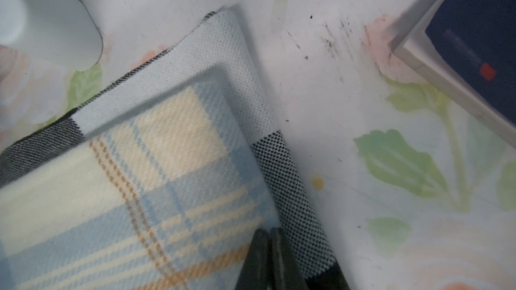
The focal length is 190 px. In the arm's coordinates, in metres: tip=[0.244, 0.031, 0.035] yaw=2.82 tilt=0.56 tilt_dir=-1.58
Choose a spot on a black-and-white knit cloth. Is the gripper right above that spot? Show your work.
Black-and-white knit cloth: pixel (290, 186)
Going straight down, the gripper lands at: (273, 216)
Error right in the image ≈ 0.011 m
Error up in the image ≈ 0.021 m
Image right, in the arm's axes = (cos(yaw), sin(yaw)) = (cos(2.82), sin(2.82)) = (-0.949, 0.316)
Image up, in the arm's axes = (-sin(yaw), cos(yaw)) = (-0.316, -0.949)
Move = error right × image right + error up × image up = 0.011 × (-0.949, 0.316) + 0.021 × (-0.316, -0.949) = (-0.017, -0.016) m
Goal = tip + move = (0.244, 0.031) + (-0.017, -0.016) = (0.227, 0.015) m
Length of the move = √((-0.017)² + (-0.016)²) = 0.023 m
Lined up (within 0.02 m)? 0.023 ≥ 0.02, so no
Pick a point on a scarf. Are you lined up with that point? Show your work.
Scarf: pixel (135, 186)
Going straight down, the gripper lands at: (273, 216)
Error right in the image ≈ -0.067 m
Error up in the image ≈ 0.021 m
Image right, in the arm's axes = (cos(yaw), sin(yaw)) = (cos(2.82), sin(2.82)) = (-0.949, 0.316)
Image up, in the arm's axes = (-sin(yaw), cos(yaw)) = (-0.316, -0.949)
Move = error right × image right + error up × image up = -0.067 × (-0.949, 0.316) + 0.021 × (-0.316, -0.949) = (0.057, -0.041) m
Goal = tip + move = (0.244, 0.031) + (0.057, -0.041) = (0.301, -0.010) m
Length of the move = √(0.057² + (-0.041)²) = 0.070 m
Lined up (within 0.02 m)? 0.070 ≥ 0.02, so no
